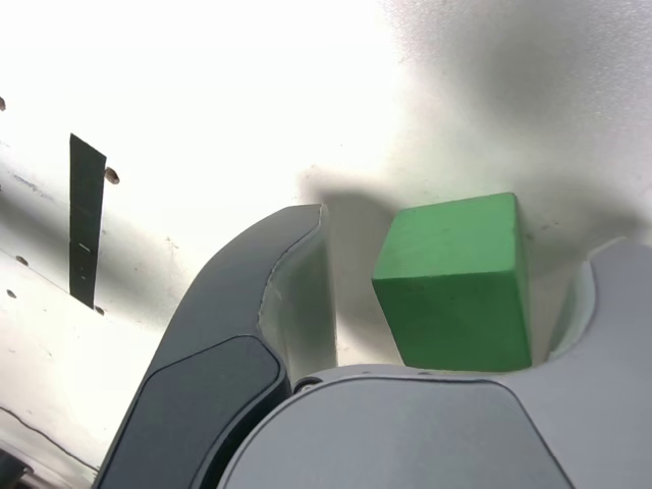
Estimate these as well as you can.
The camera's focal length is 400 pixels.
### Please report the distance between the lens and point (115, 126). Measure in centimeters. Roughly is fine.
17

### Please estimate how far point (47, 168) lies from the block located at (456, 282). Measure in centimeters. Roughly is fine.
21

### What's the depth of the block located at (456, 282) in this frame? Measure in centimeters. Roughly is fine.
11

### depth check: point (475, 267) vs point (284, 123), which is farther
point (284, 123)

